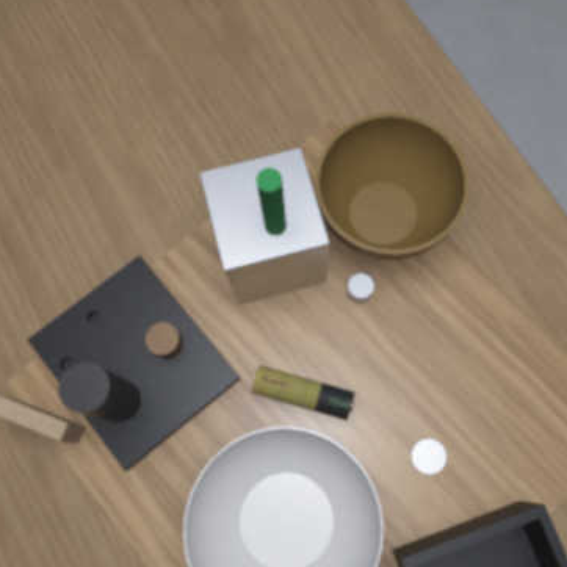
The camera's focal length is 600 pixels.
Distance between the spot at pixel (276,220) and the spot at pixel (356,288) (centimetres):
10
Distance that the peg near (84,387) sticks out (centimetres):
7
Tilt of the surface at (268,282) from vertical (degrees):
0
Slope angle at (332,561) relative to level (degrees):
51
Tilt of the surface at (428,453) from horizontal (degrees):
0
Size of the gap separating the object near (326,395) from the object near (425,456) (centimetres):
5
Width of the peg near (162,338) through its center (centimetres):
2
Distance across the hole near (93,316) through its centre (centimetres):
1
